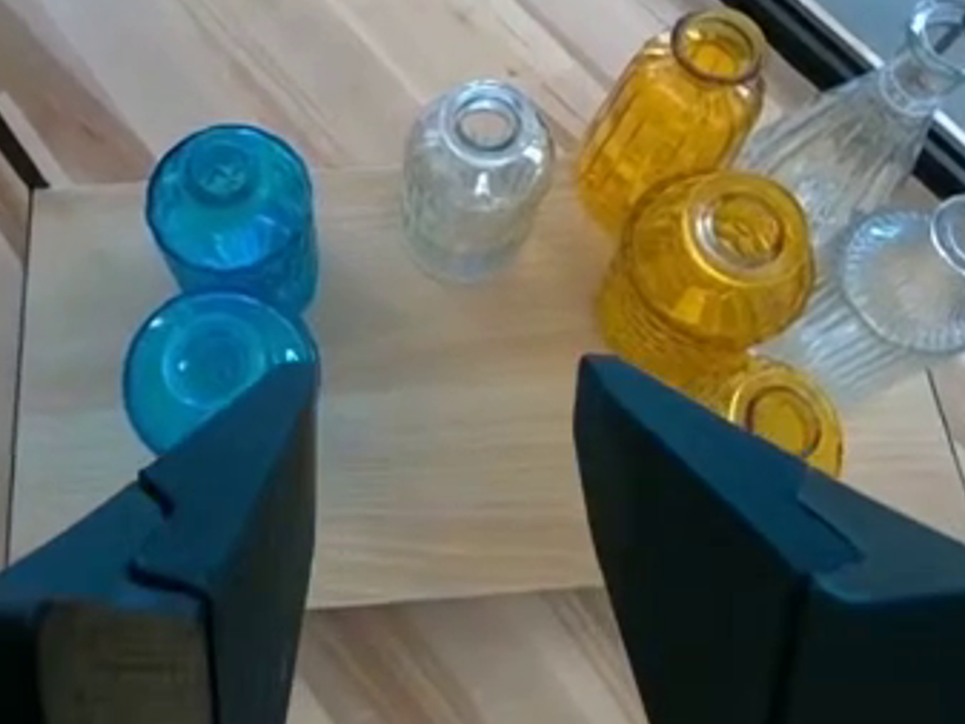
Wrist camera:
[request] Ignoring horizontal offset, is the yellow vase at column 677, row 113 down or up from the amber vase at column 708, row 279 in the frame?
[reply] Up
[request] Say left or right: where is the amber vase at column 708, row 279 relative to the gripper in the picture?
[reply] Right
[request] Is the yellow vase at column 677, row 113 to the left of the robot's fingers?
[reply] No
